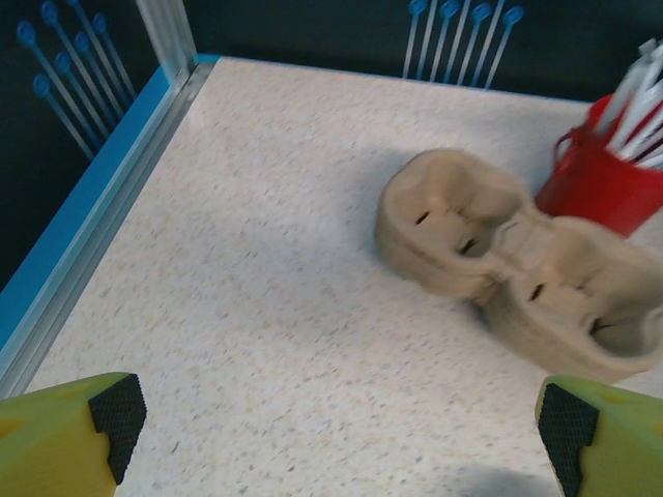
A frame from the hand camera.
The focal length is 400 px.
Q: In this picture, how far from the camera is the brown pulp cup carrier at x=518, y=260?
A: approximately 11.3 inches
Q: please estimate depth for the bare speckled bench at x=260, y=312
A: approximately 13.9 inches
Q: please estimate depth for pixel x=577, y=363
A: approximately 10.1 inches
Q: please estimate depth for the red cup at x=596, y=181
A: approximately 12.8 inches
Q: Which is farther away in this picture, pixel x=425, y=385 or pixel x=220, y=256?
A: pixel x=220, y=256
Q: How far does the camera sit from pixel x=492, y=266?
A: approximately 11.1 inches
